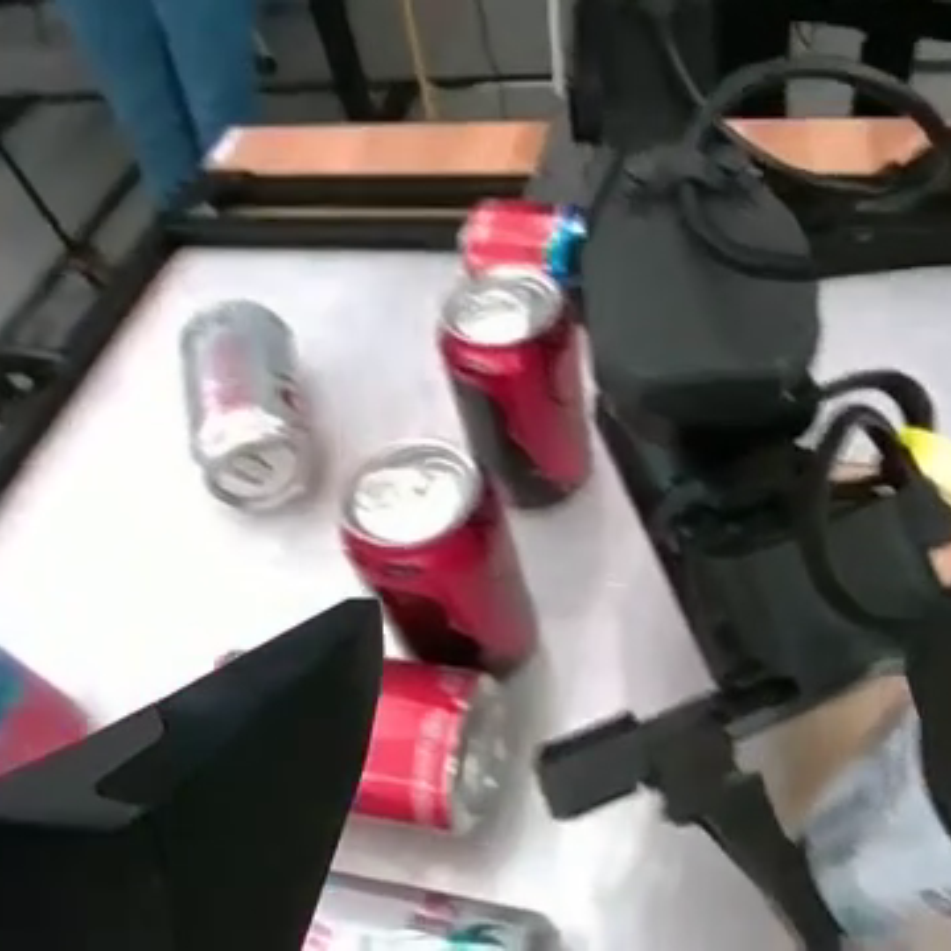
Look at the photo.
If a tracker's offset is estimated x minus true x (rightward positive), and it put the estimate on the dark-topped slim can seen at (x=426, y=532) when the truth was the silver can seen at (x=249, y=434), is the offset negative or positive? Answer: positive
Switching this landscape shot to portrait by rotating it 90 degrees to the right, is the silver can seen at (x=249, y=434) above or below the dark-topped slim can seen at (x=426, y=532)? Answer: above
